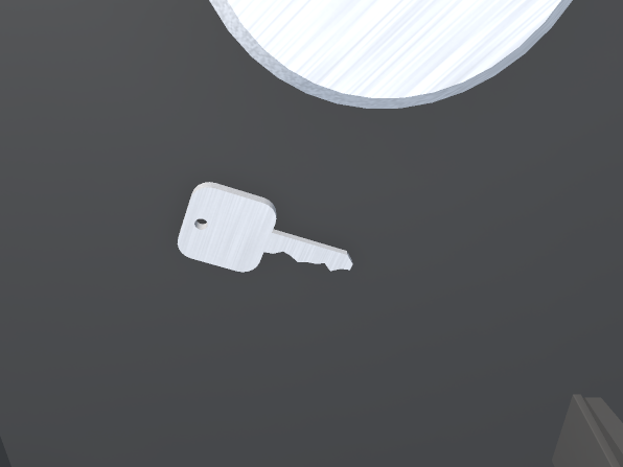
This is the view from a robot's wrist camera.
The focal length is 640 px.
What's the distance from the claw tips to the key at column 244, row 232 in metres? Just the number.
Answer: 0.099
What is the depth gap between the gripper fingertips and point column 92, row 330, along the approach direction only in metres? Just the number.
Answer: 0.101
How much more forward travel do the fingers need to be level with point column 429, row 180 in metres? Just the number.
Answer: 0.099
How much more must the gripper move forward for its fingers to be level with point column 608, row 28 in metres? Just the number.
Answer: 0.098
Point column 92, row 330 sits on which side of the fingers, left or right?
Answer: left
Estimate how far point column 608, row 28 sits to the left or right of the gripper tips. Give it in metres. Just the number. Count left as positive.
Answer: -0.087
Is point column 429, row 180 positioned to the left or right of the gripper in this frame?
Answer: right
